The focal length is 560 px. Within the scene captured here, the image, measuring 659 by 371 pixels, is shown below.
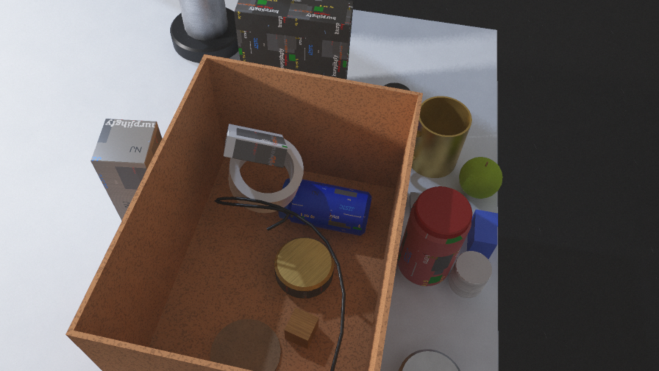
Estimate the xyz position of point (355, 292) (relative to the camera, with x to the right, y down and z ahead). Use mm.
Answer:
(38, 154, 800)

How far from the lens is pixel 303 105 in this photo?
31.08 inches

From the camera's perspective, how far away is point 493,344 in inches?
30.21

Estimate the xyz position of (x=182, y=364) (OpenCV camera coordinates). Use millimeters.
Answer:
(-140, 170, 529)

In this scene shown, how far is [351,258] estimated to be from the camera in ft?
2.726

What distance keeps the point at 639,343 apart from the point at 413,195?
957 mm

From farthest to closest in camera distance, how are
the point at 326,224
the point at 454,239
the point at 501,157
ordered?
the point at 501,157
the point at 326,224
the point at 454,239

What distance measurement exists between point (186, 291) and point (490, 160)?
502 millimetres

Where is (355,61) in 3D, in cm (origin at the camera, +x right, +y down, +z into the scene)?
(5.1, -24.0, 107.6)

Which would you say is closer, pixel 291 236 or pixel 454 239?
pixel 454 239

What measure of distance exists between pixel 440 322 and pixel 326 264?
0.180m

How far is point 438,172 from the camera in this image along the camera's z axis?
2.990 feet

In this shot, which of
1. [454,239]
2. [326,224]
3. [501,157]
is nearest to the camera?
[454,239]

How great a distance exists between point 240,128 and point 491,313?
1.439ft

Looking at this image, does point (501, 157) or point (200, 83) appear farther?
point (501, 157)

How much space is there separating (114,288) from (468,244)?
50.5 centimetres

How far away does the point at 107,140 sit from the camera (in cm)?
68.4

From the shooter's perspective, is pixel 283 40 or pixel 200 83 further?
pixel 283 40

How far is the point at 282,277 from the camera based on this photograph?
0.771 meters

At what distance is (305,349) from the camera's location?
0.750m

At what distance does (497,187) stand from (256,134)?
391mm

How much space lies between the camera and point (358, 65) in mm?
1069

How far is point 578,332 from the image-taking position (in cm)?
145.4
